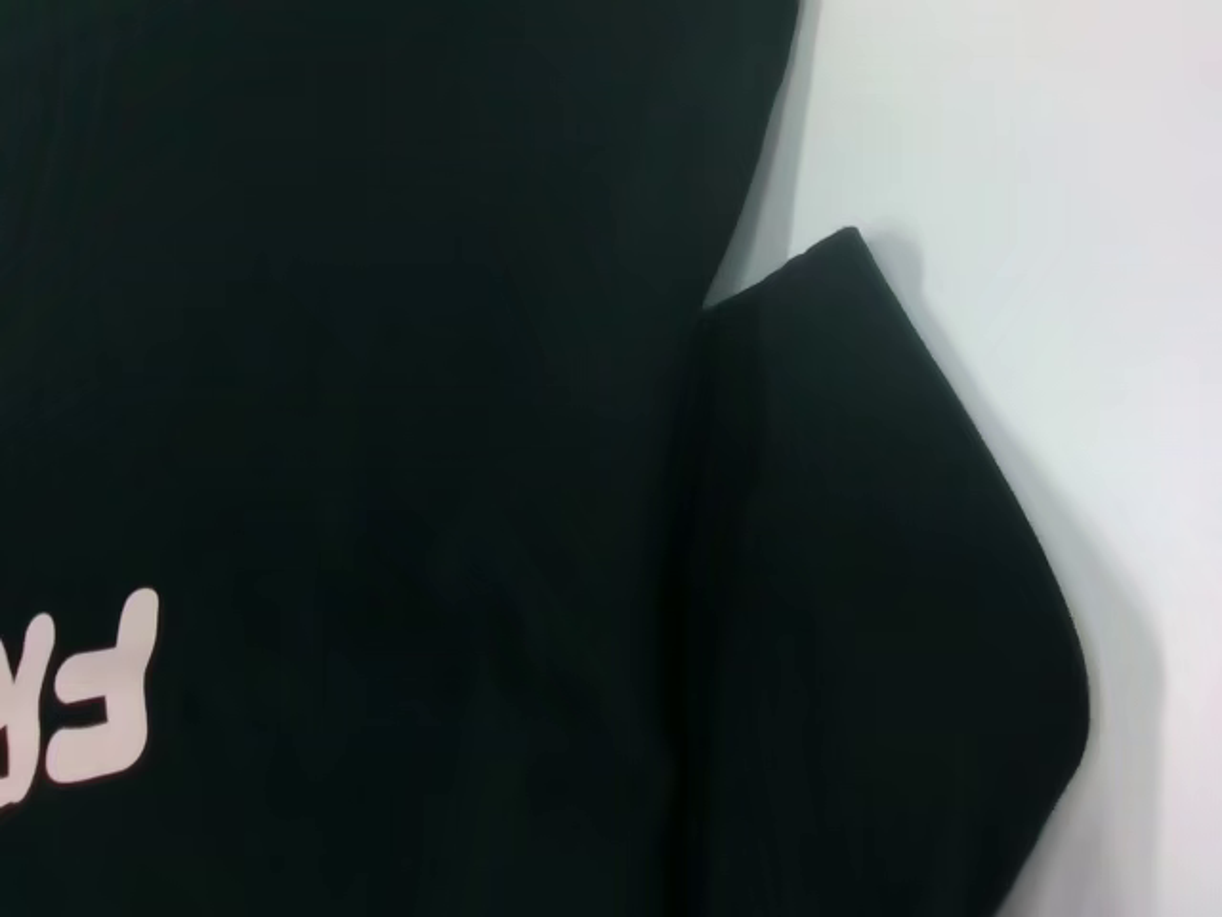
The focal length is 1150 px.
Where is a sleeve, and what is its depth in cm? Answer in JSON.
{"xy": [860, 574], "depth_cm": 21.5}
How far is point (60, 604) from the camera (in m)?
0.314
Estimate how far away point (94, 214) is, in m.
0.374
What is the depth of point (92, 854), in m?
0.278
